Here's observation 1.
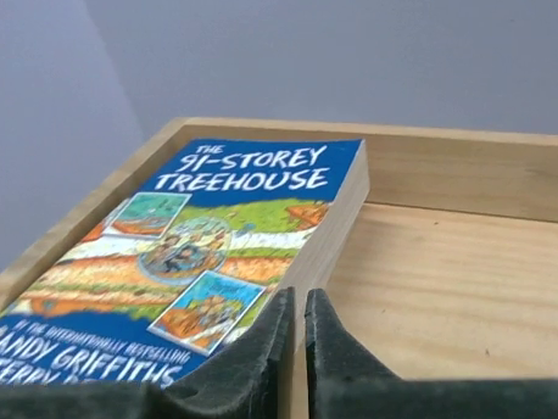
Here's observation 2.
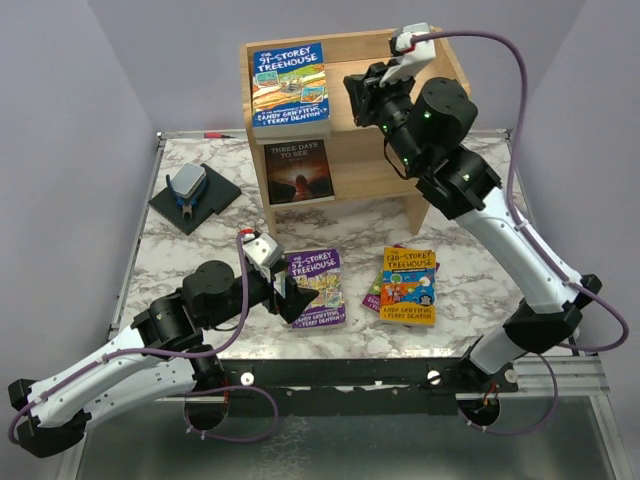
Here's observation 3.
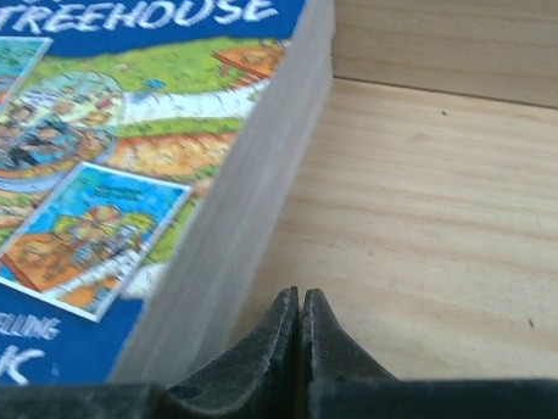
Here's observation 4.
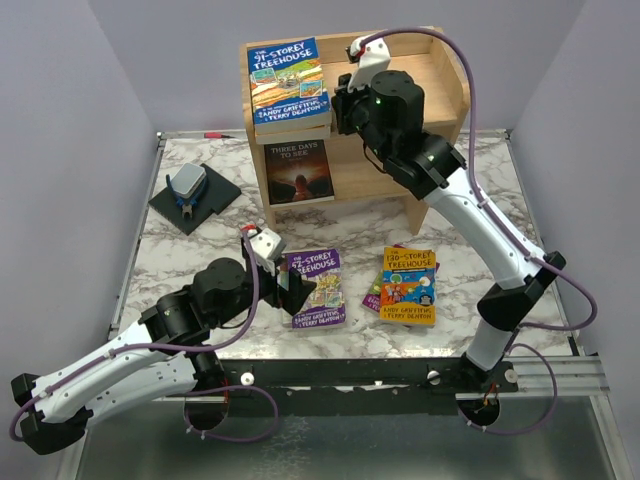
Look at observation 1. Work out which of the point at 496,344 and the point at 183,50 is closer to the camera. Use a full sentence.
Of the two, the point at 496,344 and the point at 183,50, the one nearest the camera is the point at 496,344.
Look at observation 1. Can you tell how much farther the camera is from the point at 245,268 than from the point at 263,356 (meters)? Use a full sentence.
The depth of the point at 245,268 exceeds that of the point at 263,356 by 0.130 m.
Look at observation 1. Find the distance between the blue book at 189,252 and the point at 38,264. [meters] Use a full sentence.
The blue book at 189,252 and the point at 38,264 are 0.081 m apart.
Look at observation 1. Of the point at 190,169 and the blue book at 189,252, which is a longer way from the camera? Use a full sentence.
Seen from the camera, of the point at 190,169 and the blue book at 189,252 the further one is the point at 190,169.
